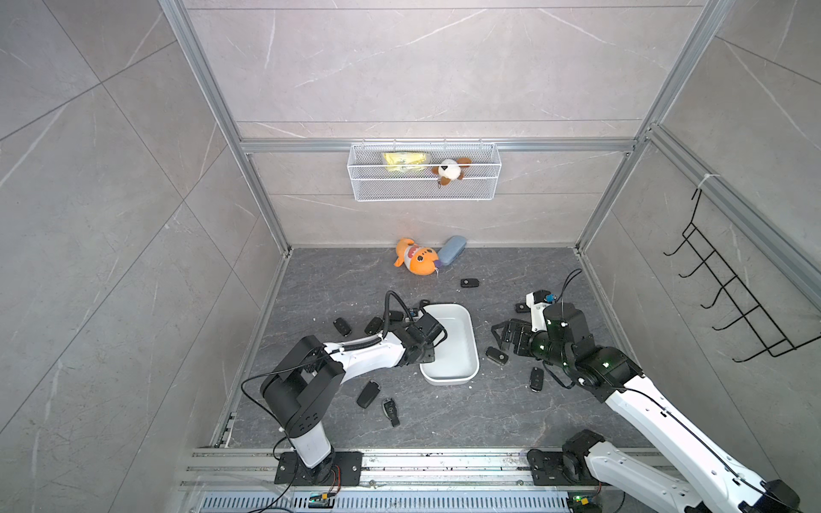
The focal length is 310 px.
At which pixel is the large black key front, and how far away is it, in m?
(369, 393), 0.866 m
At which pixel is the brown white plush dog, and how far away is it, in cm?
(449, 169), 87.2 cm
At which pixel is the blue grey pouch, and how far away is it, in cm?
(453, 247), 119.7 cm
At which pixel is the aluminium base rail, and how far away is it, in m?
(219, 481), 0.751 m
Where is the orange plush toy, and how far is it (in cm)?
(418, 260), 107.4 cm
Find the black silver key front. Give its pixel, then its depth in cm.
(390, 409), 83.1 cm
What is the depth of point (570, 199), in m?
1.11
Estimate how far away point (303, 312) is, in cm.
104.7
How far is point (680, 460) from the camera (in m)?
0.44
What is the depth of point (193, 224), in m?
0.78
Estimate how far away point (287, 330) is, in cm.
100.6
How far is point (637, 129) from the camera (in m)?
0.92
